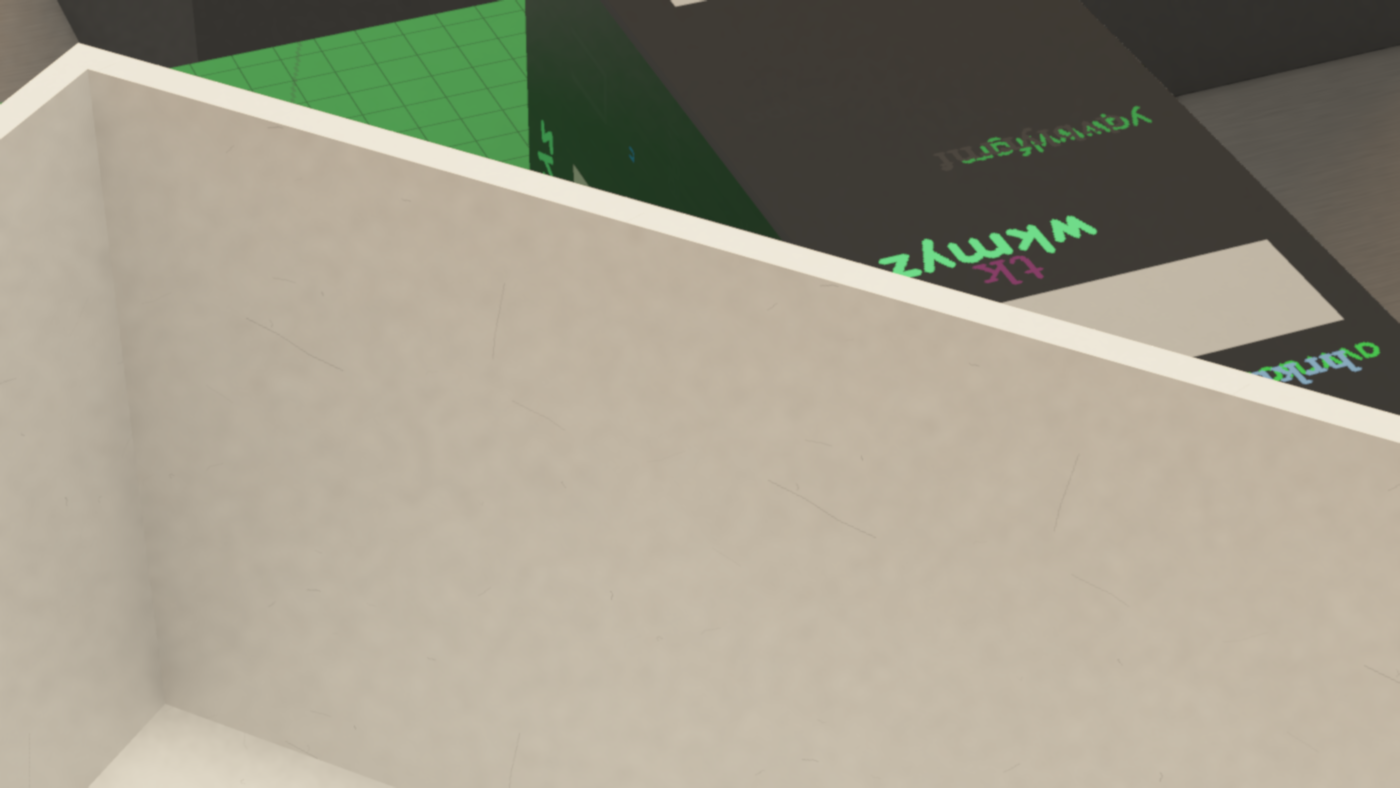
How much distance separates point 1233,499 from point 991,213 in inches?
4.69

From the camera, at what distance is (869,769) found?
44.9 centimetres

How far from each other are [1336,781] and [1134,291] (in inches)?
3.98

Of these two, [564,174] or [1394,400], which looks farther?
[564,174]

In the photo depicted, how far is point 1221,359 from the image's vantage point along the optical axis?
47.4 cm

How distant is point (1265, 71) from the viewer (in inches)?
78.29

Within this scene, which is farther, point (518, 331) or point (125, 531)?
point (125, 531)

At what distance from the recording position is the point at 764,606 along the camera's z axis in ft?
1.444

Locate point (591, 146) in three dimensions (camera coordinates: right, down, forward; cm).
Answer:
(-1.9, -4.4, 58.0)

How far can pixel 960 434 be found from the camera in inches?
16.05

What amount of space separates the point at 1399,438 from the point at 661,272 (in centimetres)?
9.6

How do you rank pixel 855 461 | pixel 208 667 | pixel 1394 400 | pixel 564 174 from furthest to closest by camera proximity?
pixel 564 174 → pixel 208 667 → pixel 1394 400 → pixel 855 461

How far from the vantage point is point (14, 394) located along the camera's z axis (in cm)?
44.8

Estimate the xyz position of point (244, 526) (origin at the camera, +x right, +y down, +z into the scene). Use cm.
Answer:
(-6.7, 2.0, 48.0)

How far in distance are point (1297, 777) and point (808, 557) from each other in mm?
70

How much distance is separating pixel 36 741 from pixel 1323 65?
162.3 cm

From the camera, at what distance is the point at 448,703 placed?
18.95 inches

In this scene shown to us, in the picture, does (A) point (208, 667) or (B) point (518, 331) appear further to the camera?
(A) point (208, 667)

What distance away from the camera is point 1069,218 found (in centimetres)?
50.3

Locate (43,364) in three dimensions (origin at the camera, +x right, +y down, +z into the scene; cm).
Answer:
(-9.2, -0.4, 45.3)

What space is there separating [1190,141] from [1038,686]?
129 millimetres

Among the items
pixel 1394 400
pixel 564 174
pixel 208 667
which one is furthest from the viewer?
pixel 564 174

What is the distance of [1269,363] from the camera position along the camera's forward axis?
473mm
